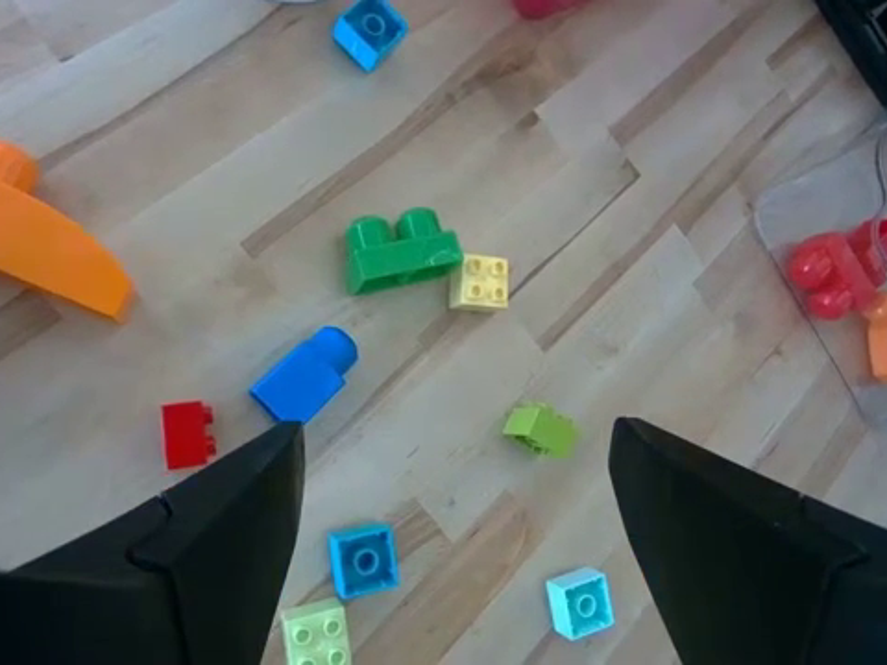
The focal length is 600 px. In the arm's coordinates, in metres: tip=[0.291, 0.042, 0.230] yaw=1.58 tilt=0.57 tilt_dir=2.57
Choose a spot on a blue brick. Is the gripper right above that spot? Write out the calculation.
Blue brick: at (305, 375)
Where the gripper would land: (283, 421)
Offset right in the picture ≈ 0.007 m
Offset up in the picture ≈ 0.024 m
Picture right, in the arm's axes = (cos(yaw), sin(yaw)) = (cos(1.58), sin(1.58)) = (-0.009, 1.000)
Picture up, in the arm's axes = (-sin(yaw), cos(yaw)) = (-1.000, -0.009)
Move = offset right × picture right + offset up × picture up = 0.007 × (-0.009, 1.000) + 0.024 × (-1.000, -0.009) = (-0.024, 0.007) m
New position = tip + move = (0.291, 0.042) + (-0.024, 0.007) = (0.267, 0.049) m
Distance to move = √((-0.024)² + 0.007²) = 0.025 m
Lined up (within 0.02 m)? 0.025 ≥ 0.02, so no
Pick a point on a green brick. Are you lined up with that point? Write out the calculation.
Green brick: at (403, 250)
Where the gripper would land: (283, 421)
Offset right in the picture ≈ 0.061 m
Offset up in the picture ≈ 0.096 m
Picture right, in the arm's axes = (cos(yaw), sin(yaw)) = (cos(1.58), sin(1.58)) = (-0.009, 1.000)
Picture up, in the arm's axes = (-sin(yaw), cos(yaw)) = (-1.000, -0.009)
Move = offset right × picture right + offset up × picture up = 0.061 × (-0.009, 1.000) + 0.096 × (-1.000, -0.009) = (-0.097, 0.060) m
New position = tip + move = (0.291, 0.042) + (-0.097, 0.060) = (0.194, 0.102) m
Distance to move = √((-0.097)² + 0.060²) = 0.114 m
Lined up (within 0.02 m)? 0.114 ≥ 0.02, so no
